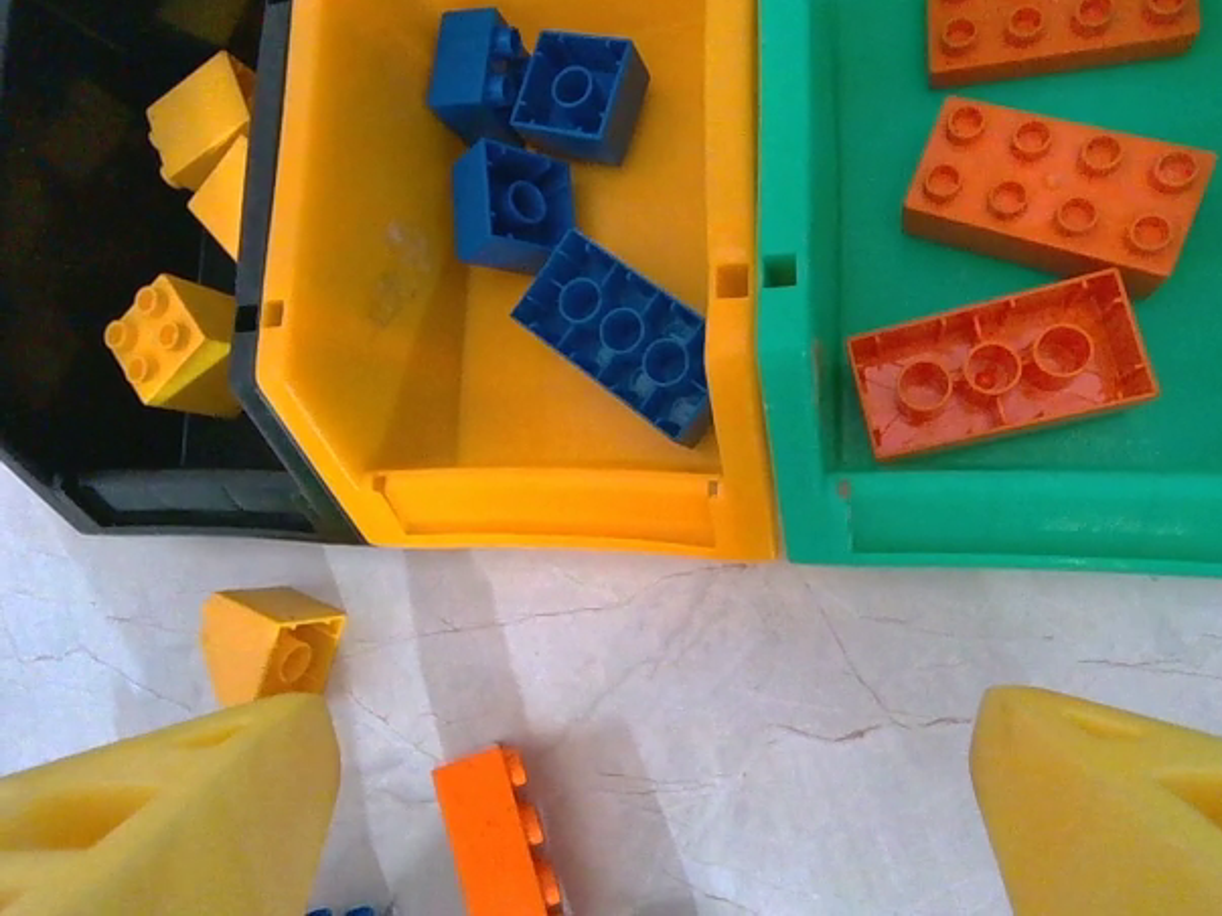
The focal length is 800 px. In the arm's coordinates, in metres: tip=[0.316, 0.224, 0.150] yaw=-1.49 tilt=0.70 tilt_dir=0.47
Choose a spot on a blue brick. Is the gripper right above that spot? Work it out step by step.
Blue brick: pixel (588, 307)
Going straight down, the gripper lands at: (802, 640)
Offset right in the image ≈ -0.054 m
Offset up in the image ≈ 0.096 m
Image right, in the arm's axes = (cos(yaw), sin(yaw)) = (cos(-1.49), sin(-1.49)) = (0.081, -0.997)
Image up, in the arm's axes = (-sin(yaw), cos(yaw)) = (0.997, 0.081)
Move = offset right × image right + offset up × image up = -0.054 × (0.081, -0.997) + 0.096 × (0.997, 0.081) = (0.091, 0.062) m
New position = tip + move = (0.316, 0.224) + (0.091, 0.062) = (0.407, 0.286) m
Distance to move = √(0.091² + 0.062²) = 0.110 m
Lined up (within 0.02 m)? 0.110 ≥ 0.02, so no
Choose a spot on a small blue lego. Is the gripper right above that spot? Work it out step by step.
Small blue lego: pixel (515, 207)
Going straight down, the gripper lands at: (802, 640)
Offset right in the image ≈ -0.073 m
Offset up in the image ≈ 0.126 m
Image right, in the arm's axes = (cos(yaw), sin(yaw)) = (cos(-1.49), sin(-1.49)) = (0.081, -0.997)
Image up, in the arm's axes = (-sin(yaw), cos(yaw)) = (0.997, 0.081)
Move = offset right × image right + offset up × image up = -0.073 × (0.081, -0.997) + 0.126 × (0.997, 0.081) = (0.120, 0.083) m
New position = tip + move = (0.316, 0.224) + (0.120, 0.083) = (0.436, 0.307) m
Distance to move = √(0.120² + 0.083²) = 0.146 m
Lined up (within 0.02 m)? 0.146 ≥ 0.02, so no
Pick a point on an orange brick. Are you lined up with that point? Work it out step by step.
Orange brick: pixel (1083, 5)
Going straight down, the gripper lands at: (802, 640)
Offset right in the image ≈ 0.082 m
Offset up in the image ≈ 0.161 m
Image right, in the arm's axes = (cos(yaw), sin(yaw)) = (cos(-1.49), sin(-1.49)) = (0.081, -0.997)
Image up, in the arm's axes = (-sin(yaw), cos(yaw)) = (0.997, 0.081)
Move = offset right × image right + offset up × image up = 0.082 × (0.081, -0.997) + 0.161 × (0.997, 0.081) = (0.167, -0.069) m
New position = tip + move = (0.316, 0.224) + (0.167, -0.069) = (0.483, 0.155) m
Distance to move = √(0.167² + (-0.069)²) = 0.181 m
Lined up (within 0.02 m)? 0.181 ≥ 0.02, so no
